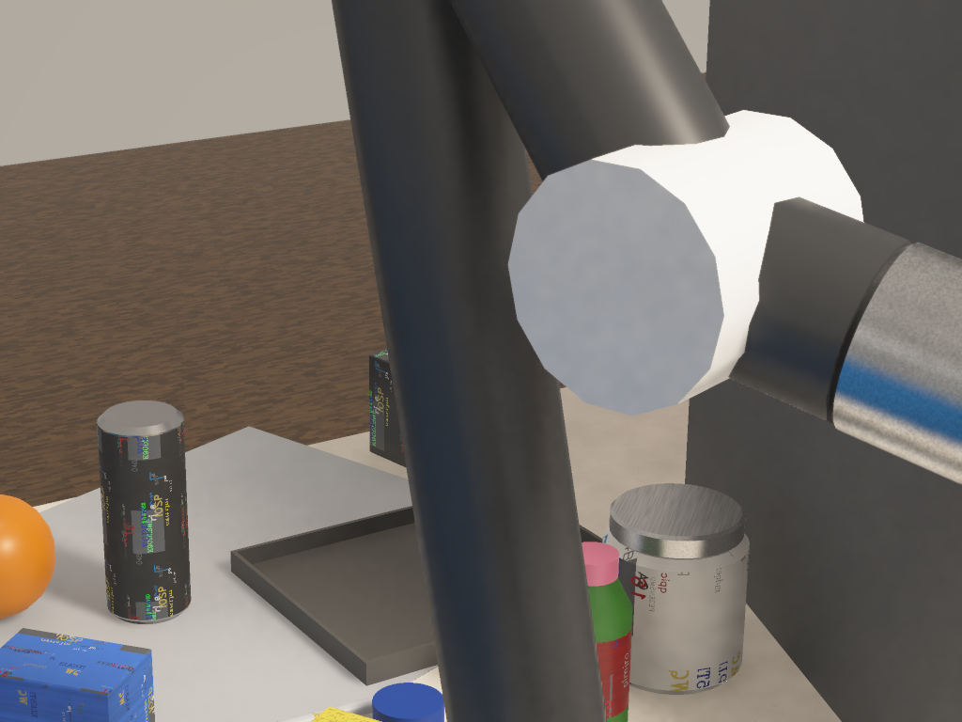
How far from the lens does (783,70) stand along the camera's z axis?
1.191 meters

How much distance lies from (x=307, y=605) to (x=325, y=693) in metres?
0.108

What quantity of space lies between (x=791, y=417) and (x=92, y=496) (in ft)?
1.738

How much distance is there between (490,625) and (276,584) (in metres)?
0.528

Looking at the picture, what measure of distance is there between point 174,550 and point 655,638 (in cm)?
30.7

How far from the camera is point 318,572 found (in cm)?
134.4

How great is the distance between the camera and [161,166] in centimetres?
592.8

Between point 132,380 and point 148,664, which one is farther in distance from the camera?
point 132,380

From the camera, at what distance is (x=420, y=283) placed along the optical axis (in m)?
0.789

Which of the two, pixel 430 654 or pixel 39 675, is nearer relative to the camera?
pixel 39 675

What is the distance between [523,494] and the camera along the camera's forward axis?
2.650 feet

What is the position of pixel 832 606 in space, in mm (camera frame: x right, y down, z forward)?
(204, 143, 1177)

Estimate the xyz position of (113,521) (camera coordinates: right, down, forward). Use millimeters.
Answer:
(-228, 99, 1255)

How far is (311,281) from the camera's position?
194.06 inches

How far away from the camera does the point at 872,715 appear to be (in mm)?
1134

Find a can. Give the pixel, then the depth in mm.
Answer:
[144, 510], 1247 mm

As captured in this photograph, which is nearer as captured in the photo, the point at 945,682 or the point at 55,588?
the point at 945,682

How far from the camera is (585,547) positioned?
1.142m
